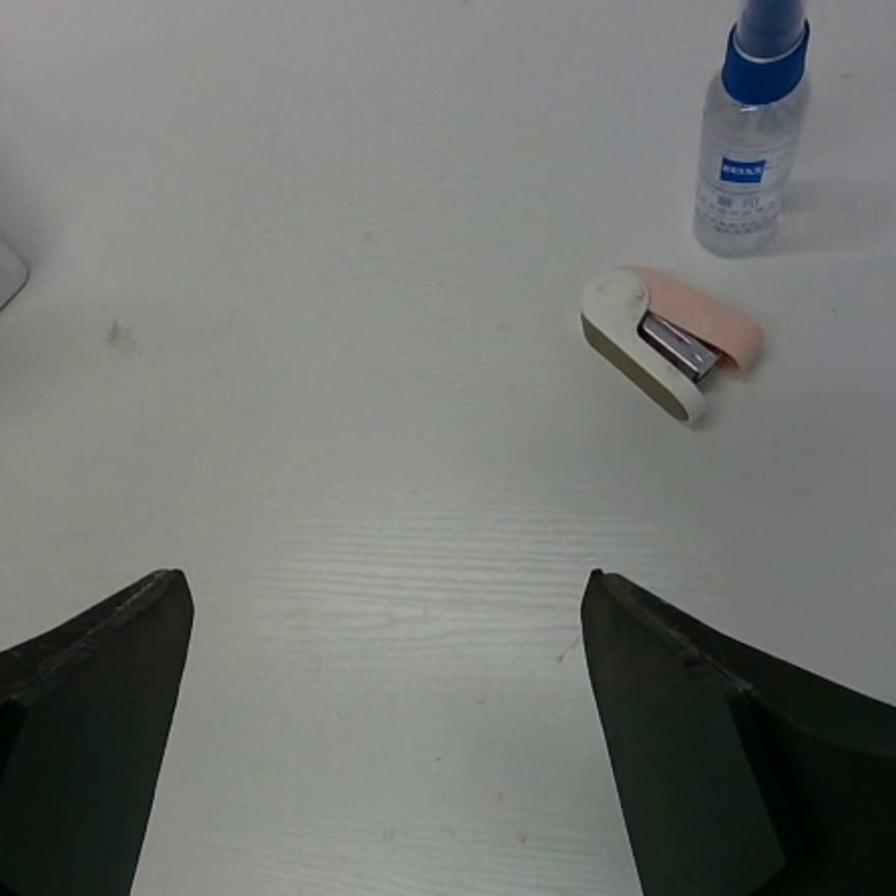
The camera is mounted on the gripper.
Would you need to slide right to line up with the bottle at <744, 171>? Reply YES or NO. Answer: YES.
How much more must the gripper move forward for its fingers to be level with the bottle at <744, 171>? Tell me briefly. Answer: Looking down the gripper's axis, the fingertips are behind the bottle at <744, 171> by 17.2 cm.
